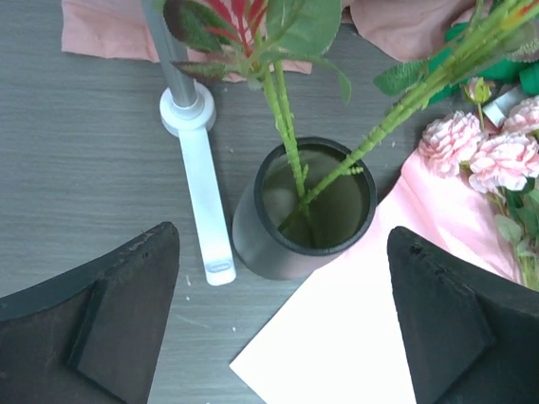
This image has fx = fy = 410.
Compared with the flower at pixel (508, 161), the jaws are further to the left in the image.
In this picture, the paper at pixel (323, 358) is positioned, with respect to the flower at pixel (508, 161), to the left.
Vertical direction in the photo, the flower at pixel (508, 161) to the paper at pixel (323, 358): down.
